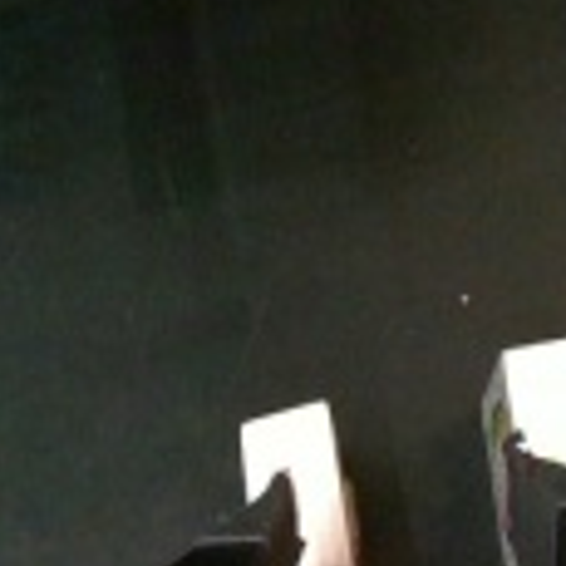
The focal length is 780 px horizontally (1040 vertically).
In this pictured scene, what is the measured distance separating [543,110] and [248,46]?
0.306ft

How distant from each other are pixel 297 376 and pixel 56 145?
0.309 feet

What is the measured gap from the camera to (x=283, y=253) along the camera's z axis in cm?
23.3

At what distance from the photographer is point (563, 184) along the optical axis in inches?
8.86

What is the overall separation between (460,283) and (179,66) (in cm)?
10.2

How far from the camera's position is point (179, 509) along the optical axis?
0.711ft

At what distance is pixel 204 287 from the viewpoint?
0.766 feet

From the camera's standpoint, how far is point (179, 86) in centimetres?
25.2

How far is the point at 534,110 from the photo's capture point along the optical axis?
0.763 ft

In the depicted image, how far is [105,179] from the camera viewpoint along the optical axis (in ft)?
0.810

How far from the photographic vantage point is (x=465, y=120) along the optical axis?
0.772 ft

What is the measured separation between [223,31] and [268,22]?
1.4 centimetres

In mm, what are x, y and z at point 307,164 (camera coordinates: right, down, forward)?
(8, -27, 239)

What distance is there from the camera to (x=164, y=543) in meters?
0.214

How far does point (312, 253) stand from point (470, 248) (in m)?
0.046

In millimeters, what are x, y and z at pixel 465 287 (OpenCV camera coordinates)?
(53, 1, 221)

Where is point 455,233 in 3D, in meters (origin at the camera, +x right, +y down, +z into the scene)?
(0.051, -0.011, 0.226)

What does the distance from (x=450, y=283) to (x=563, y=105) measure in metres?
0.056
